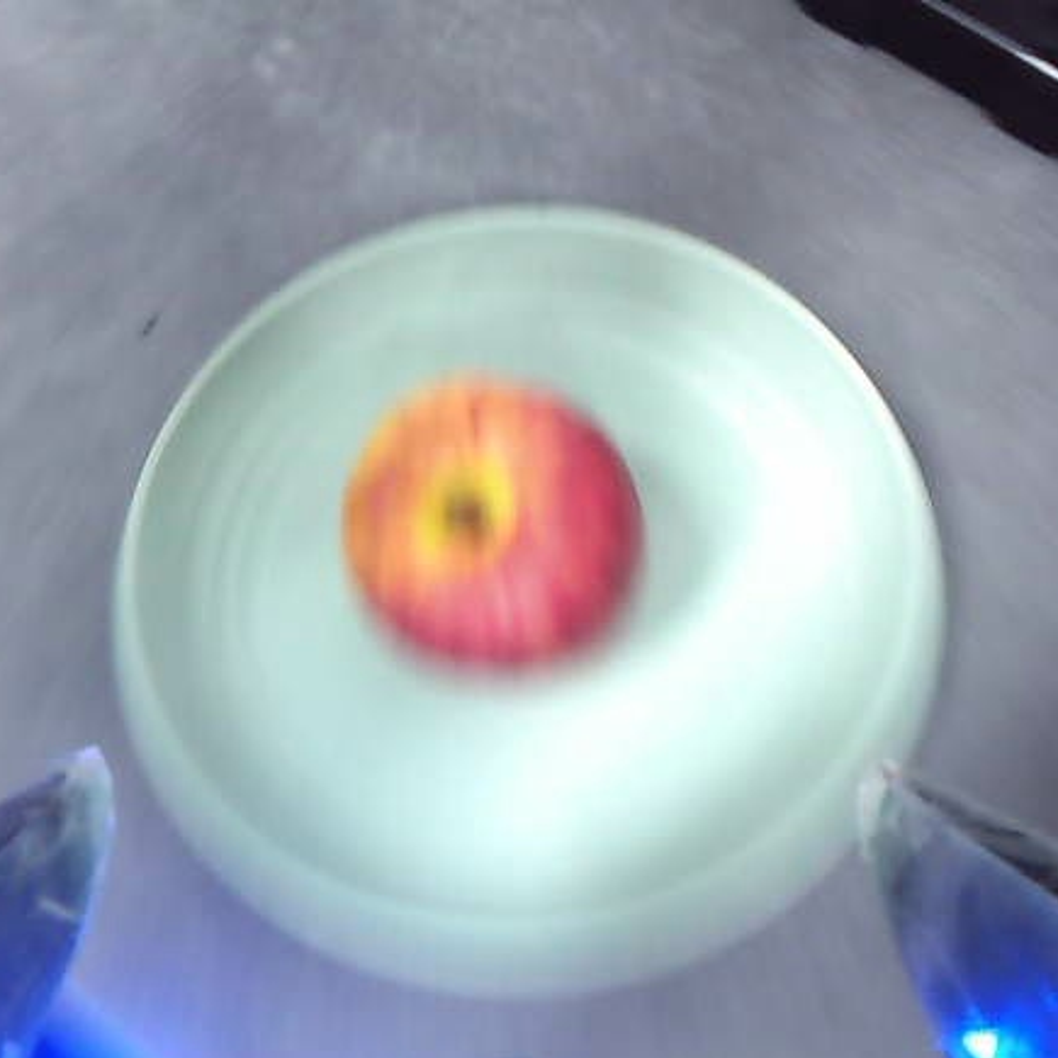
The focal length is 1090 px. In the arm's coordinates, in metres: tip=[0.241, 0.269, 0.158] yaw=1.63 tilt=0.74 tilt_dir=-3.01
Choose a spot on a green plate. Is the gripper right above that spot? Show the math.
Green plate: pixel (580, 825)
Going straight down, the gripper lands at: (525, 894)
Error right in the image ≈ 0.013 m
Error up in the image ≈ 0.016 m
Image right, in the arm's axes = (cos(yaw), sin(yaw)) = (cos(1.63), sin(1.63)) = (-0.059, 0.998)
Image up, in the arm's axes = (-sin(yaw), cos(yaw)) = (-0.998, -0.059)
Move = error right * image right + error up * image up = 0.013 * (-0.059, 0.998) + 0.016 * (-0.998, -0.059) = (-0.017, 0.012) m
New position = tip + move = (0.241, 0.269) + (-0.017, 0.012) = (0.224, 0.281) m
Distance to move = sqrt((-0.017)^2 + 0.012^2) = 0.021 m
Lined up (within 0.02 m)? 0.021 >= 0.02, so no
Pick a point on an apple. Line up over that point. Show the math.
Apple: pixel (492, 511)
Going straight down, the gripper lands at: (525, 894)
Error right in the image ≈ -0.005 m
Error up in the image ≈ 0.072 m
Image right, in the arm's axes = (cos(yaw), sin(yaw)) = (cos(1.63), sin(1.63)) = (-0.059, 0.998)
Image up, in the arm's axes = (-sin(yaw), cos(yaw)) = (-0.998, -0.059)
Move = error right * image right + error up * image up = -0.005 * (-0.059, 0.998) + 0.072 * (-0.998, -0.059) = (-0.072, -0.009) m
New position = tip + move = (0.241, 0.269) + (-0.072, -0.009) = (0.169, 0.260) m
Distance to move = sqrt((-0.072)^2 + (-0.009)^2) = 0.073 m
Lined up already (within 0.02 m)? 0.073 >= 0.02, so no
